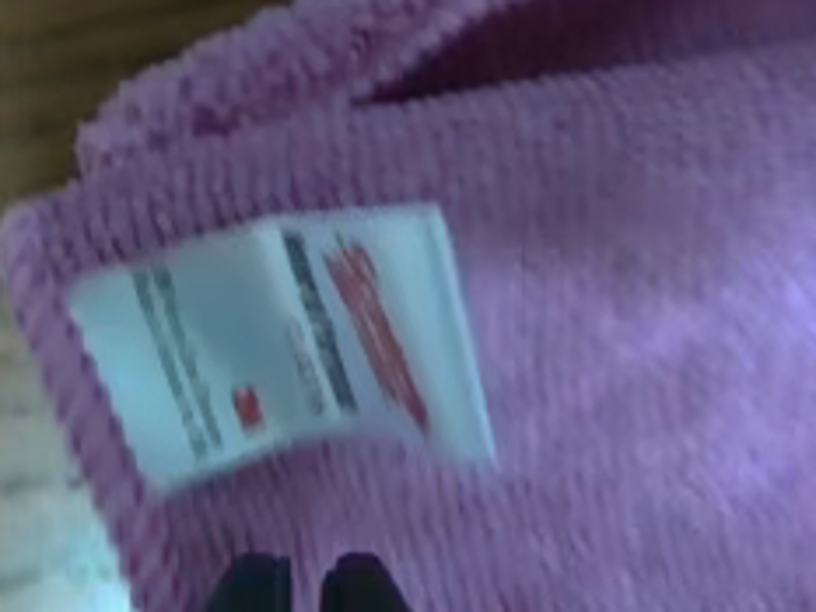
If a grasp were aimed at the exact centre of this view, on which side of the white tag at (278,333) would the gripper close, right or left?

right

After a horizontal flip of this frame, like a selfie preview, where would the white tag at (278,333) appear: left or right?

right

